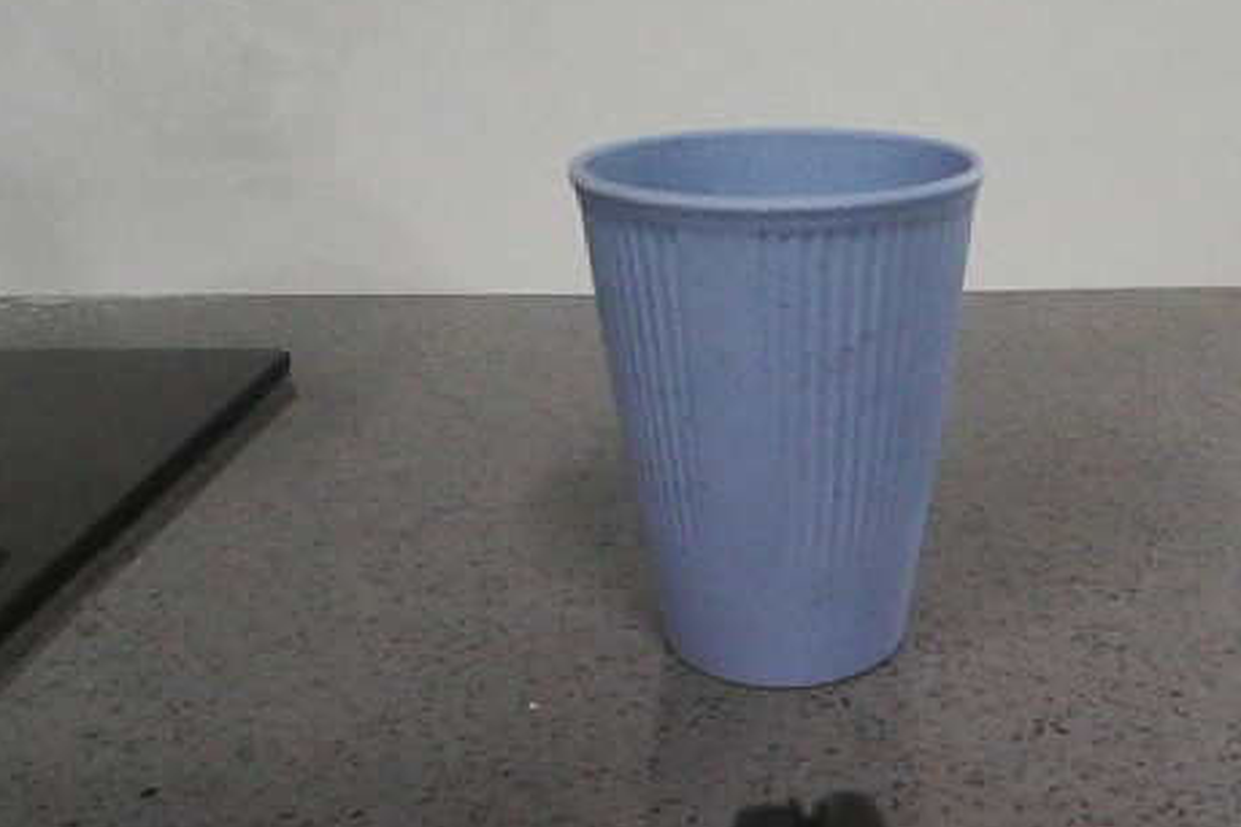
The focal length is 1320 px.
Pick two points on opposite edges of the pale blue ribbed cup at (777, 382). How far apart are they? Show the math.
Physical span: about 12.2 cm
Endpoints: (777, 131), (777, 685)
Apparent span = 685 - 131 = 554 px
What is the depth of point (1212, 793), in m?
0.252
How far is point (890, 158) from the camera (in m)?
0.286
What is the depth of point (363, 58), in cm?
52.7
